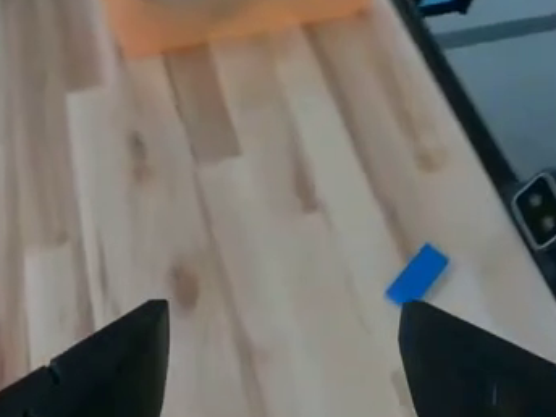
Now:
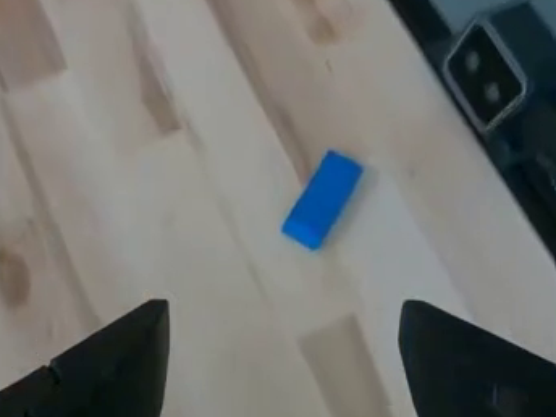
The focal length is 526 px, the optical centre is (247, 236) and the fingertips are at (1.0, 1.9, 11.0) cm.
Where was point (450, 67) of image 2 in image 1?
[517, 202]
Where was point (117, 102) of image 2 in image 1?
[275, 184]
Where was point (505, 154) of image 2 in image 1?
[552, 270]
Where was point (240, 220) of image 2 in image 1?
[355, 281]
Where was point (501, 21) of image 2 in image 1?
out of view
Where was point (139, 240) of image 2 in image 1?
[281, 282]
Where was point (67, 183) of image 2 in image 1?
[233, 232]
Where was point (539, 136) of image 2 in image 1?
out of view
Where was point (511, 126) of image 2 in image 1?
out of view
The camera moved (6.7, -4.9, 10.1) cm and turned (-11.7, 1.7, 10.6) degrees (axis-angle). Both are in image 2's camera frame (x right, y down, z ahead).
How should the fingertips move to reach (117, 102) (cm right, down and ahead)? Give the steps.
Match in image 1: (275, 184)
Lens distortion: small
With the camera's turn undone = (275, 184) rotated by (11.7, -1.7, -10.6) degrees = (240, 69)
Shift in x = 240 − 117 = 123 px
Pixels from centre = 240 − 247 = -7 px
Depth = (focal length × move right − pixels from centre × move ahead) ÷ shift = (526 × 6.7 − (-7) × 10.1) ÷ 123 = (3524.2 − (-70.7)) ÷ 123 = 3594.9 ÷ 123 = 29.2 cm
Right of the camera = (x − centre x) × depth ÷ focal length = (117 − 247) × 29.2 ÷ 526 = -7.2 cm
Down from the camera = (y − centre y) × depth ÷ focal length = (102 − 236) × 29.2 ÷ 526 = -7.4 cm
Offset = (right, down, depth) − fingertips = (-7.2, -7.4, 29.2) − (1.0, 1.9, 11.0) = (-8.2, -9.3, 18.2) cm
Between the fingers? no
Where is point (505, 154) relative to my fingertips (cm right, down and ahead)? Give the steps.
Match in image 1: (552, 270)
Lens distortion: small
With the camera's turn undone = (552, 270) rotated by (11.7, -1.7, -10.6) degrees = (528, 107)
Shift in y = 107 − 154 = -47 px
Pixels from centre = 107 − 236 = -129 px
Depth = (focal length × move down − pixels from centre × move ahead) ÷ shift = (526 × (-4.9) − (-129) × 10.1) ÷ (-47) = (-2577.4 − (-1302.9)) ÷ (-47) = -1274.5 ÷ (-47) = 27.1 cm
Right of the camera = (x − centre x) × depth ÷ focal length = (505 − 247) × 27.1 ÷ 526 = 13.3 cm
Down from the camera = (y − centre y) × depth ÷ focal length = (154 − 236) × 27.1 ÷ 526 = -4.2 cm
Offset = (right, down, depth) − fingertips = (13.3, -4.2, 27.1) − (1.0, 1.9, 11.0) = (12.3, -6.1, 16.1) cm
Between the fingers? no
